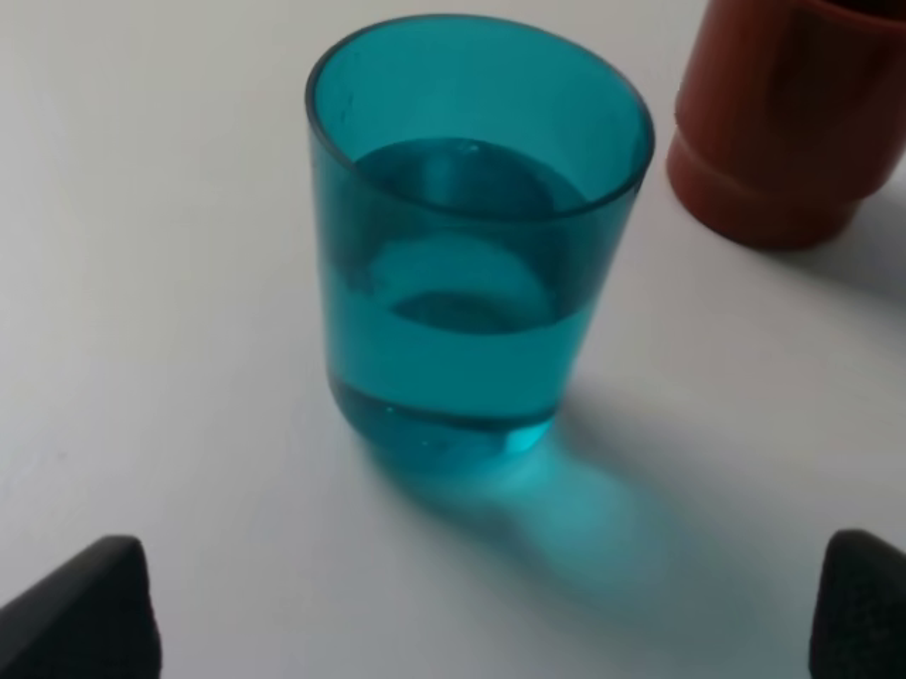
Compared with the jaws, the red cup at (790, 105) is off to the right.
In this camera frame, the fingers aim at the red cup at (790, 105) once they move up.
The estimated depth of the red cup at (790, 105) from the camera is 0.264 m.
